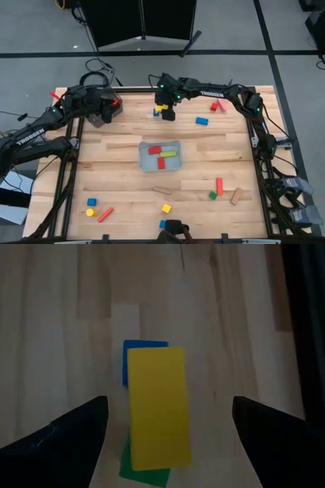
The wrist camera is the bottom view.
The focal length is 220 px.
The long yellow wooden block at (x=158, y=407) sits 0.8 centimeters from the gripper's fingertips.
